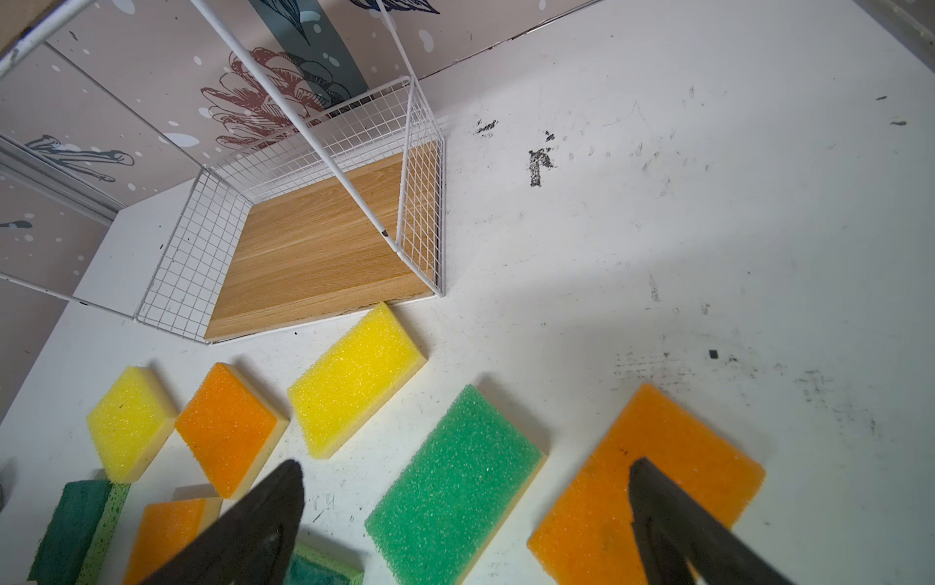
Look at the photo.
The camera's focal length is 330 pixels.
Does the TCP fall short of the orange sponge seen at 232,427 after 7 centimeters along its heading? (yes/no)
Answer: Yes.
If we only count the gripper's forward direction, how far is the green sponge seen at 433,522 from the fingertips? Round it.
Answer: 6 centimeters.
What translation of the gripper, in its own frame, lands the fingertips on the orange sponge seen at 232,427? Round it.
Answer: 22 centimeters to the left; 16 centimeters down; 16 centimeters forward.
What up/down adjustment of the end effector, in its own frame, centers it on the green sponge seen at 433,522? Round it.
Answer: 13 centimeters down.
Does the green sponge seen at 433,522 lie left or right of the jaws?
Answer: Left.
